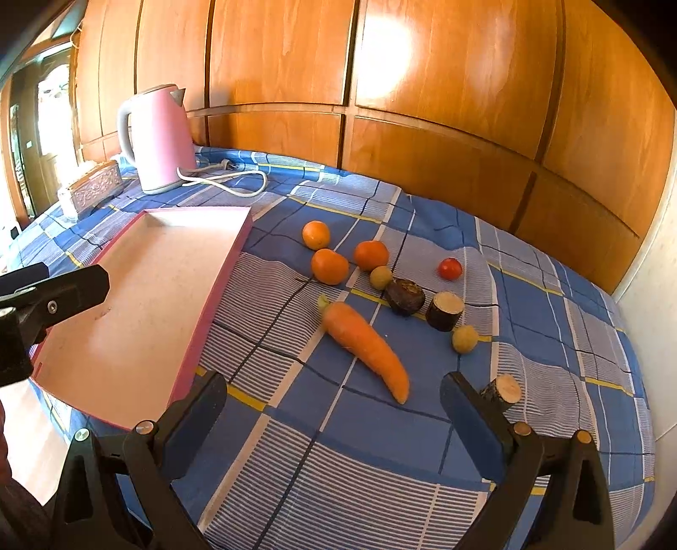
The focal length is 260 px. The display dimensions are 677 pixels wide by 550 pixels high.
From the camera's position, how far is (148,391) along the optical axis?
15.9cm

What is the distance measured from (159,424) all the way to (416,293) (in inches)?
9.47

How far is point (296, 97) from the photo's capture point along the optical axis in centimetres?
42.4

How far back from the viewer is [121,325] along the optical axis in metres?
0.197

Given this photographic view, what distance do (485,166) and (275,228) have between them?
400mm

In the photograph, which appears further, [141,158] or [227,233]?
[141,158]

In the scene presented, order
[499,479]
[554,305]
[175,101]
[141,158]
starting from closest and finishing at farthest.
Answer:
[499,479] → [554,305] → [175,101] → [141,158]

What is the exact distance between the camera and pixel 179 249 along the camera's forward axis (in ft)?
0.950

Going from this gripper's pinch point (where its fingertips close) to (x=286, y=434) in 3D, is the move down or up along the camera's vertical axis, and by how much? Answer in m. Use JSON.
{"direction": "down", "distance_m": 0.058}

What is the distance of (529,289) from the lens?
312 millimetres

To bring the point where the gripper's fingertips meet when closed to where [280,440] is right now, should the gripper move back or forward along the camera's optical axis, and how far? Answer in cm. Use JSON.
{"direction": "forward", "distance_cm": 2.3}

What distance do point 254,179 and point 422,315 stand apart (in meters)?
0.419

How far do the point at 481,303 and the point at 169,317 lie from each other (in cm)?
33.7

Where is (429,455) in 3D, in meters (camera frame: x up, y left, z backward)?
(-0.116, -0.069, -0.152)

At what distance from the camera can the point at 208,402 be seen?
87 millimetres

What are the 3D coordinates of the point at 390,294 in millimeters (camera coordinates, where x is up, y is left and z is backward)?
(0, -57, -256)

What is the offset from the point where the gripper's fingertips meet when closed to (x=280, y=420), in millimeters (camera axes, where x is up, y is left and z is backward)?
(-51, 37, -34)

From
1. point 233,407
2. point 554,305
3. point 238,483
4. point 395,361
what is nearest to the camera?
point 238,483

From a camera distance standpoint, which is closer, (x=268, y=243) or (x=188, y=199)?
(x=268, y=243)

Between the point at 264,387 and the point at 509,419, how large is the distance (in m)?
0.211

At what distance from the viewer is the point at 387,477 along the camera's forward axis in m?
0.140

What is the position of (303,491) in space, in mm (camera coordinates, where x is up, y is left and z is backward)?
(-123, 18, -129)

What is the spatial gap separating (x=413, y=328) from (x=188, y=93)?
78.1 cm

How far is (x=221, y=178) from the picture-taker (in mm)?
487

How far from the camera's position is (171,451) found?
0.057m

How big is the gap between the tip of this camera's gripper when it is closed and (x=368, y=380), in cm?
8.1
